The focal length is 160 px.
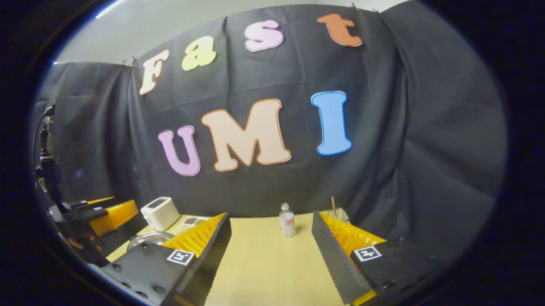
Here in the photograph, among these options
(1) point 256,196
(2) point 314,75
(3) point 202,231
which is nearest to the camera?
(3) point 202,231

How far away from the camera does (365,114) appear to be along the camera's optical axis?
0.641 meters

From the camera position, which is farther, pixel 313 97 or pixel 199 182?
pixel 199 182

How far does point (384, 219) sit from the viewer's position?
2.403 feet

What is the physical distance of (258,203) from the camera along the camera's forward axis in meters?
0.788

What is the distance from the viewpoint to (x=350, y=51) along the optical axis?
577 millimetres

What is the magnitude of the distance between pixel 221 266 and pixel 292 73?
3.172 feet

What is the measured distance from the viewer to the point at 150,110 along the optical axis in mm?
772

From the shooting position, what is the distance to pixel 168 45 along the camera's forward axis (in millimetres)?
663

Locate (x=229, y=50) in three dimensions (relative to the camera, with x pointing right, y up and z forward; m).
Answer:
(-0.220, 0.598, 0.641)

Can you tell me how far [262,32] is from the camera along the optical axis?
59.9cm

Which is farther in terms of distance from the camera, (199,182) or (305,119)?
(199,182)

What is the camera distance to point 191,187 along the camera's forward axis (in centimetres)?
81.7

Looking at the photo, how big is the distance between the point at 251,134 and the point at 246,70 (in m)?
0.350

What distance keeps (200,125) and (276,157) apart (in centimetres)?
42.2

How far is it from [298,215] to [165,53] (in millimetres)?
1407

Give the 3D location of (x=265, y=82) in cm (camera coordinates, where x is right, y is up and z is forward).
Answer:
(-2.9, 36.5, 66.3)

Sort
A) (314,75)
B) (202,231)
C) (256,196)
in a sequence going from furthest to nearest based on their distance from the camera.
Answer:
(256,196) → (314,75) → (202,231)

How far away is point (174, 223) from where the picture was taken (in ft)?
2.476

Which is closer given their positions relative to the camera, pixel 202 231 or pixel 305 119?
pixel 202 231

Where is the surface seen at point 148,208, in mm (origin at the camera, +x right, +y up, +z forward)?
(-700, -364, 648)

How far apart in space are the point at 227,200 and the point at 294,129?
545 millimetres

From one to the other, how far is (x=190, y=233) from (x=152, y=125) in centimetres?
101.5
